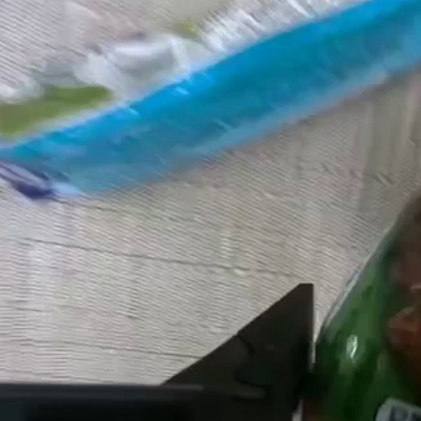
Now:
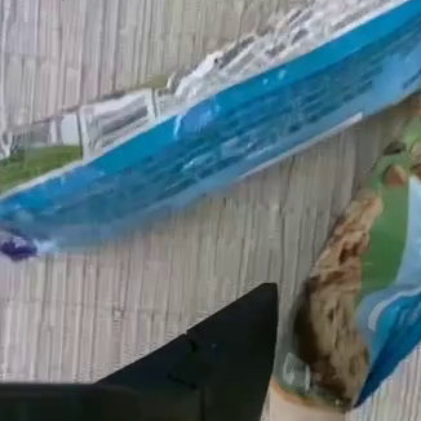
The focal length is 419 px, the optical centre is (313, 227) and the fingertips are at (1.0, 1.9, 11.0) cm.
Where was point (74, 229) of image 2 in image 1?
[96, 172]
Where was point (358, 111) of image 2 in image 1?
[385, 70]
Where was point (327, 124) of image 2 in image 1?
[355, 82]
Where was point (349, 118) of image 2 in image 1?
[375, 76]
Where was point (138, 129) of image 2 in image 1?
[170, 76]
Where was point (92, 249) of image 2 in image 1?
[112, 194]
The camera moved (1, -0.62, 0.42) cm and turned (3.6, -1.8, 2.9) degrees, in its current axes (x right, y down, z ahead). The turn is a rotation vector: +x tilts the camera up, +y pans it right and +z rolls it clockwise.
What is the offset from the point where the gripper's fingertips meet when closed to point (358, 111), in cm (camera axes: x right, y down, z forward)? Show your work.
Match in image 1: (385, 70)
Lens distortion: small
Without the rotation = (385, 70) rotated by (-3.6, 1.8, -2.9) degrees = (390, 95)
Shift in x = 390 - 358 = 32 px
Pixels from centre = 390 - 313 = 77 px
Depth = (focal length * move right - pixels from centre * move ahead) / shift = (419 * 1 - 77 * 0.42) / 32 = (419 - 32.34) / 32 = 386.66 / 32 = 12.1 cm
Right of the camera = (x - centre x) * depth / focal length = (358 - 313) * 12.1 / 419 = 1.3 cm
Down from the camera = (y - centre y) * depth / focal length = (111 - 227) * 12.1 / 419 = -3.3 cm
From the fingertips = (right, down, depth) - fingertips = (1.3, -3.3, 12.1) - (1.0, 1.9, 11.0) = (0.3, -5.2, 1.1) cm
If I closed now, would that point be between the fingertips? no
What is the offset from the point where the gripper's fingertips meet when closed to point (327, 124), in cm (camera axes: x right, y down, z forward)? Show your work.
Match in image 1: (355, 82)
Lens distortion: small
Without the rotation = (355, 82) rotated by (-3.6, 1.8, -2.9) degrees = (361, 108)
Shift in x = 361 - 327 = 34 px
Pixels from centre = 361 - 313 = 48 px
Depth = (focal length * move right - pixels from centre * move ahead) / shift = (419 * 1 - 48 * 0.42) / 34 = (419 - 20.16) / 34 = 398.84 / 34 = 11.7 cm
Right of the camera = (x - centre x) * depth / focal length = (327 - 313) * 11.7 / 419 = 0.4 cm
Down from the camera = (y - centre y) * depth / focal length = (124 - 227) * 11.7 / 419 = -2.9 cm
From the fingertips = (right, down, depth) - fingertips = (0.4, -2.9, 11.7) - (1.0, 1.9, 11.0) = (-0.6, -4.8, 0.7) cm
If I closed now, would that point be between the fingertips? no
